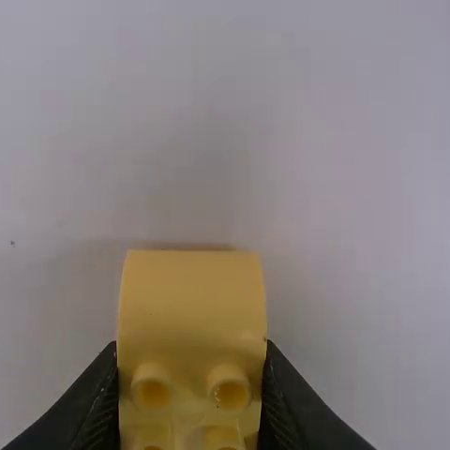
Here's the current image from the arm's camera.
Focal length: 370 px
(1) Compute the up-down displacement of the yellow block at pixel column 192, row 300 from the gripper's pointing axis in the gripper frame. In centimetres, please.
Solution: 2.2 centimeters up
